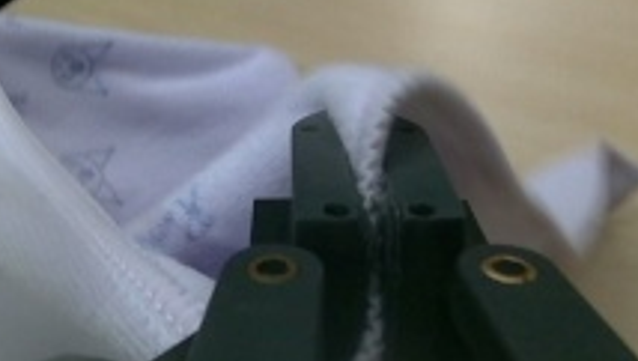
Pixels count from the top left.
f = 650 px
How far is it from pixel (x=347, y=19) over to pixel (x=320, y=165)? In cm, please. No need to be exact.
31 centimetres.

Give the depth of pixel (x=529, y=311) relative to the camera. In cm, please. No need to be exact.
6 centimetres.

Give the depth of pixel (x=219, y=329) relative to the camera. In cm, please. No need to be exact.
6 centimetres.

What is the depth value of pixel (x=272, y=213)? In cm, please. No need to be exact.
9 centimetres.

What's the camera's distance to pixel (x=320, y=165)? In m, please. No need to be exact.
0.09 metres.

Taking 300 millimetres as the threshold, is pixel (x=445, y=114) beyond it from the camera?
No.

